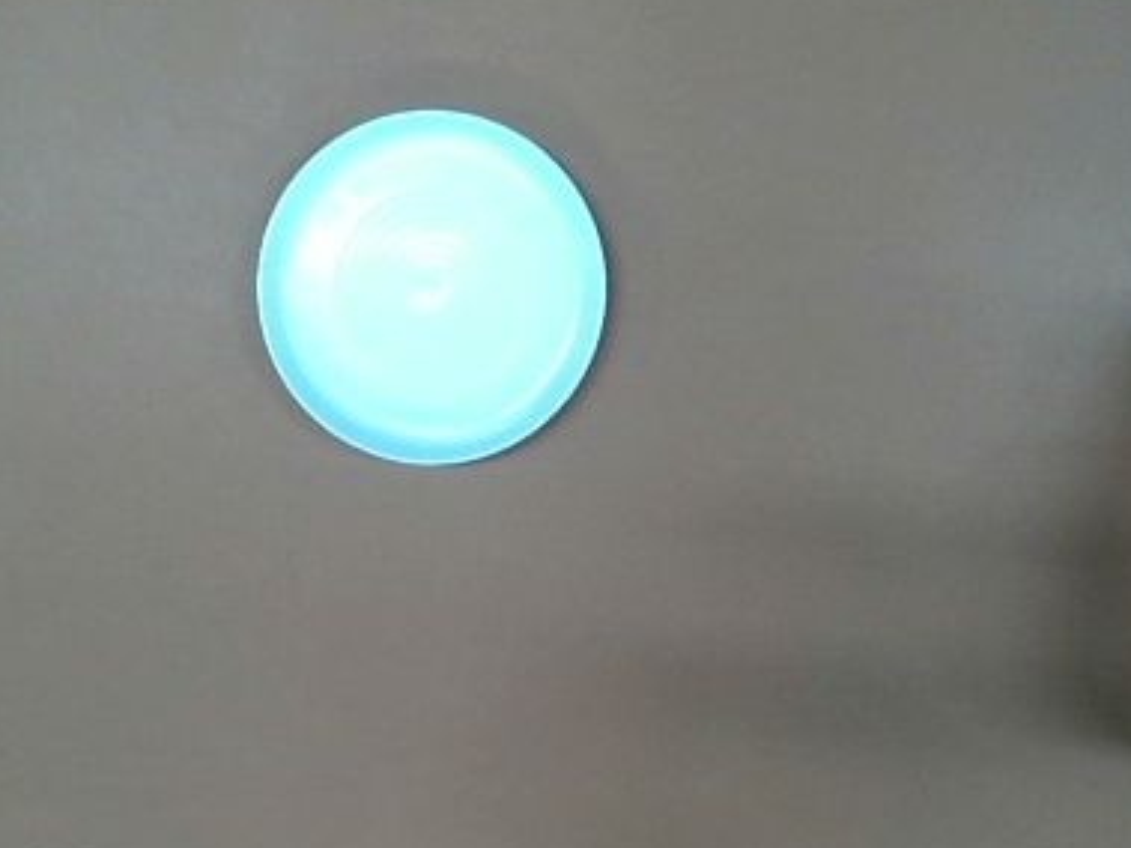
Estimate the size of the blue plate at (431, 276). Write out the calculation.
True size ≈ 18.5 cm
Edges: (431, 111), (431, 464)
Size in the image = 464 − 111 = 353 px
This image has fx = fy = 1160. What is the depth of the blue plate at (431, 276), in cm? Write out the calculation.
Depth = focal length × true size / size in the image = 1160 × 18.5 / 353 = 60.8 cm
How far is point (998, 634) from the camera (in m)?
0.640
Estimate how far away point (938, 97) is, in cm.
60.3
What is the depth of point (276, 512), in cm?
65.1
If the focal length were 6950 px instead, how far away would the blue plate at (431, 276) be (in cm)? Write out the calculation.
Depth = focal length × true size / size in the image = 6950 × 18.5 / 353 = 364.2 cm
